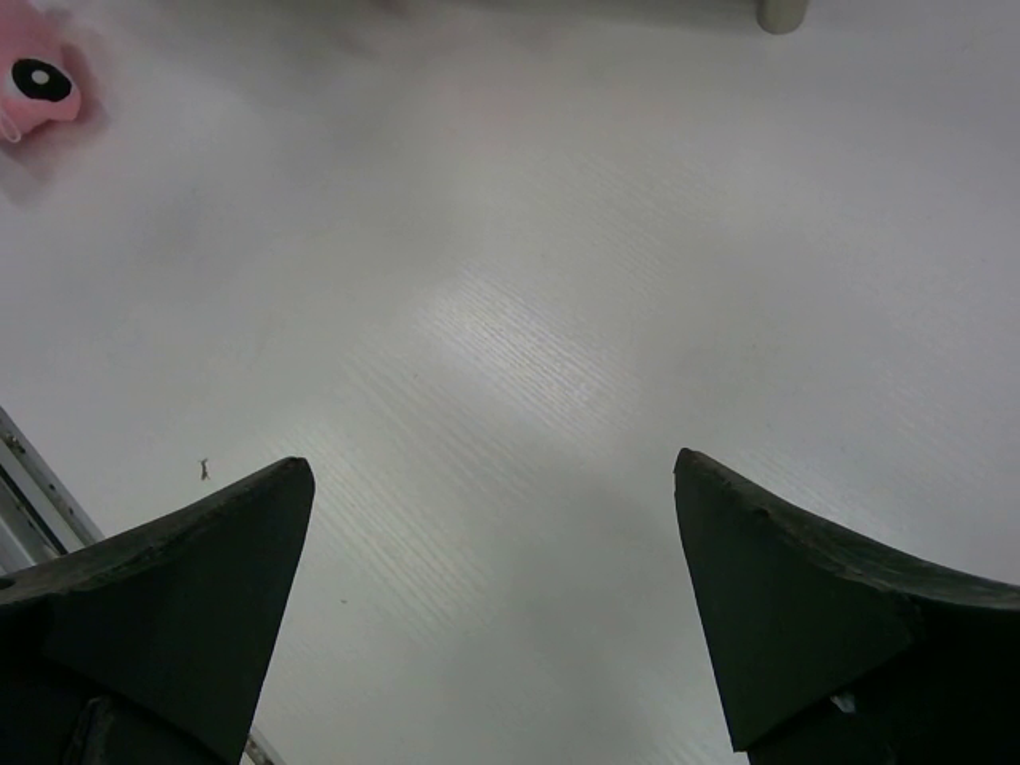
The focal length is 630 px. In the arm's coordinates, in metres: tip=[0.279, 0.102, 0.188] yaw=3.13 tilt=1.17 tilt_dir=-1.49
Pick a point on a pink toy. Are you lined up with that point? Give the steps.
Pink toy: pixel (34, 88)
Going straight down, the gripper lands at: (579, 519)
Error right in the image: about -0.334 m
Error up in the image: about 0.278 m
Image right, in the arm's axes = (cos(yaw), sin(yaw)) = (cos(3.13), sin(3.13)) = (-1.000, 0.012)
Image up, in the arm's axes = (-sin(yaw), cos(yaw)) = (-0.012, -1.000)
Move = error right * image right + error up * image up = -0.334 * (-1.000, 0.012) + 0.278 * (-0.012, -1.000) = (0.331, -0.282) m
New position = tip + move = (0.279, 0.102) + (0.331, -0.282) = (0.610, -0.180) m
Length of the move = sqrt(0.331^2 + (-0.282)^2) = 0.435 m
Lined up (within 0.02 m)? 0.435 >= 0.02, so no
